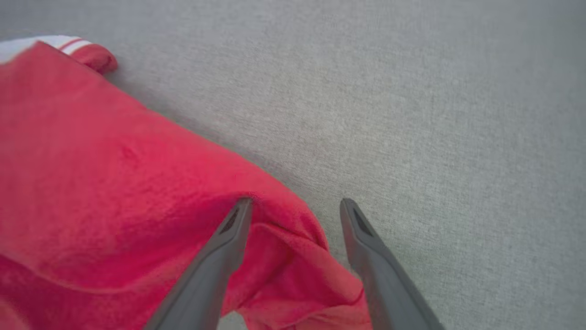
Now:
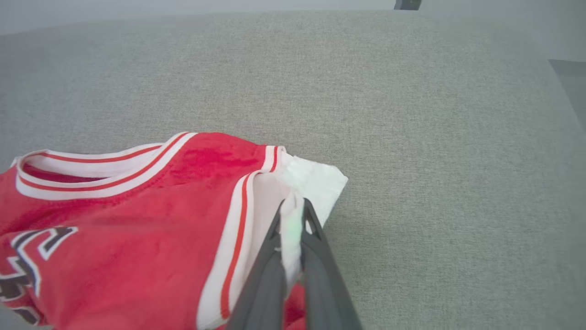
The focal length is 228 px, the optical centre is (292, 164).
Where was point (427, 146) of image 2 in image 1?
[525, 141]
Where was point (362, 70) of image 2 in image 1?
[457, 37]
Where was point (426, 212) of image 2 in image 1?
[513, 218]
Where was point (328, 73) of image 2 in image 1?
[416, 32]
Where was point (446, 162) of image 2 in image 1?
[544, 165]
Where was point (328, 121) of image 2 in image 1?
[409, 85]
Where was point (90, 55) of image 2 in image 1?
out of view
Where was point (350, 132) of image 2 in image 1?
[434, 103]
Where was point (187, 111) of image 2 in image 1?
[243, 41]
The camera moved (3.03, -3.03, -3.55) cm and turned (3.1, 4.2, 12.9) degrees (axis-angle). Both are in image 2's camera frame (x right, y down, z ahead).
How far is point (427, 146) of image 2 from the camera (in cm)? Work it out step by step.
In image 1: (525, 141)
Lens distortion: too large to triangulate
Depth by eye ≈ 22.4 cm
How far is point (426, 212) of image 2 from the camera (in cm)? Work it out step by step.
In image 1: (513, 218)
Lens distortion: too large to triangulate
Depth by eye ≈ 20.0 cm
